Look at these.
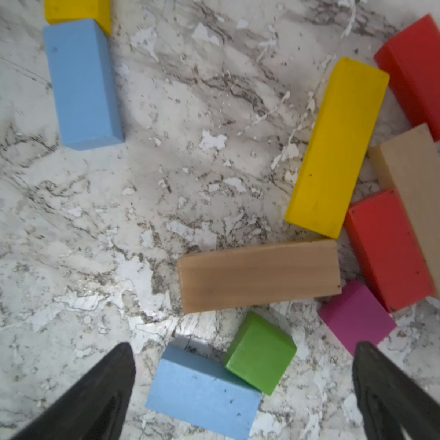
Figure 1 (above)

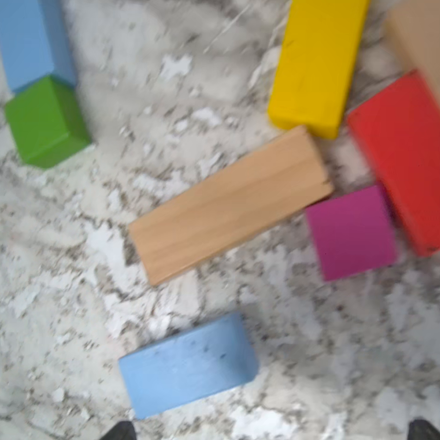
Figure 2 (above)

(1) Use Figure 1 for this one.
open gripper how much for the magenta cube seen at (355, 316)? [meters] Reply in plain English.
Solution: The magenta cube seen at (355, 316): about 0.030m.
